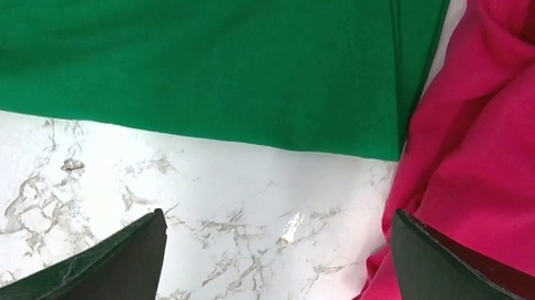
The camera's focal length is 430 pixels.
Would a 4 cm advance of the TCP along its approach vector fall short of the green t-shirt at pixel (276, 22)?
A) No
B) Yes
B
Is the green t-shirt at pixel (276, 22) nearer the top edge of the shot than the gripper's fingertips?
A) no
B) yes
B
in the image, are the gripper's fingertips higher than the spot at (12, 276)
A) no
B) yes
B
